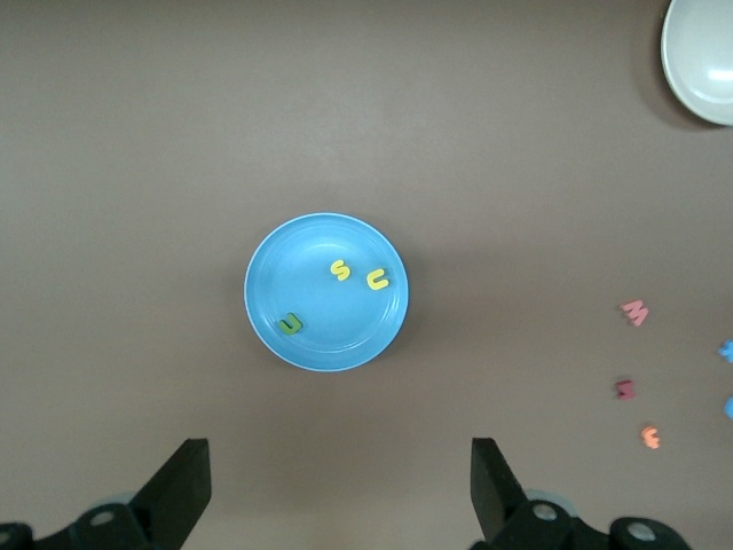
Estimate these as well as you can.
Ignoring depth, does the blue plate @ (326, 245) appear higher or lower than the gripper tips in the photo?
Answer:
higher
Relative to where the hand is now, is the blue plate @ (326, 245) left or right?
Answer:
left
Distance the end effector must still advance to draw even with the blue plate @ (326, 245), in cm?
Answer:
39.0
